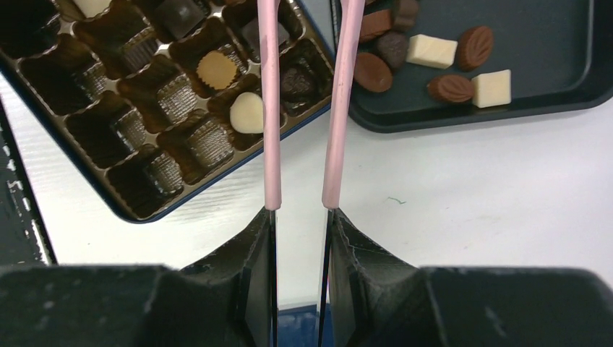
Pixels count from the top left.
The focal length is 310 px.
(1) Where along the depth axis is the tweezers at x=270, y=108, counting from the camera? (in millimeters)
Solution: ~119 mm
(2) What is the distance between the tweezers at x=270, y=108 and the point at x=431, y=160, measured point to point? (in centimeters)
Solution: ~20.4 cm
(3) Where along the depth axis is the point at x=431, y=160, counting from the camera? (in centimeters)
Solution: ~27.9 cm
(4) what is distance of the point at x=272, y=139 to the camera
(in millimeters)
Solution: ~123 mm
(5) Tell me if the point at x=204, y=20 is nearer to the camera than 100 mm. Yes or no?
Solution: no
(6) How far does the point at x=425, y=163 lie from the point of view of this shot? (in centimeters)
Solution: ~27.9 cm
